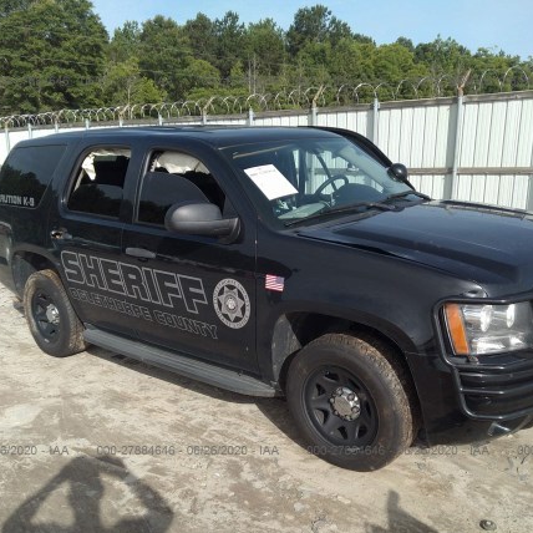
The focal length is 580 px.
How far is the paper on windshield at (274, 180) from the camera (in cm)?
361.9
